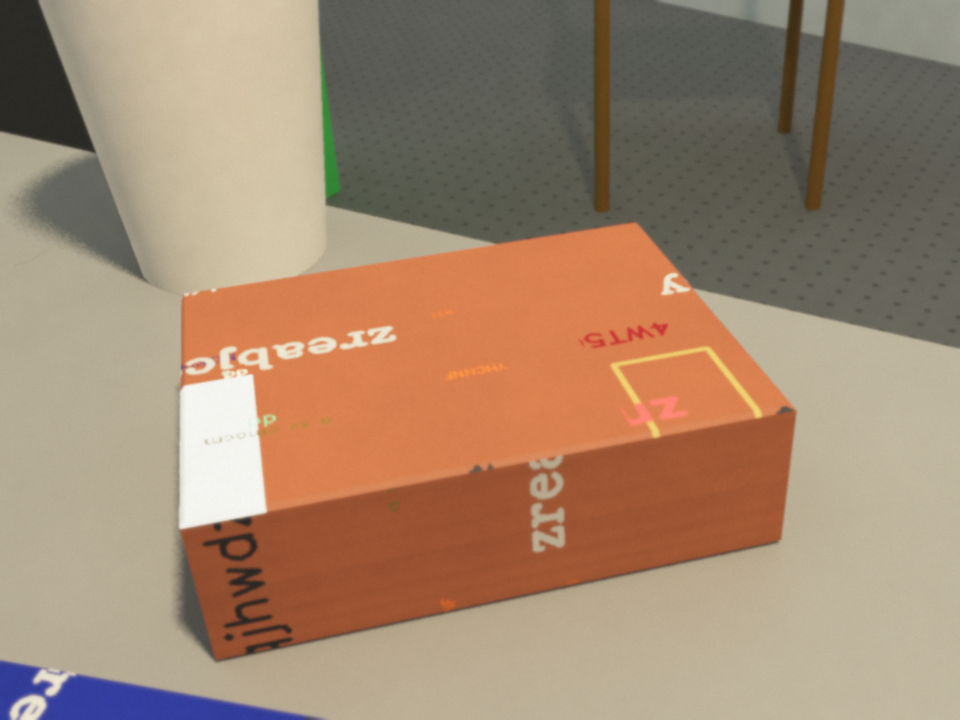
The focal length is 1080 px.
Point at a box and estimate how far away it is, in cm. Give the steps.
Location: (463, 435)
Endpoints: (180, 481), (752, 359)
Size in the image = √((752 − 180)² + (481 − 359)²) = 585 px
Physical size ≈ 9.3 cm
Depth = focal length × physical size ÷ size in the image = 1080 × 9.3 ÷ 585 = 17.2 cm
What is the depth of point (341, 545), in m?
0.16
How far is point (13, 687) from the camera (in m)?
0.12
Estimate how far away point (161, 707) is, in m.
0.12
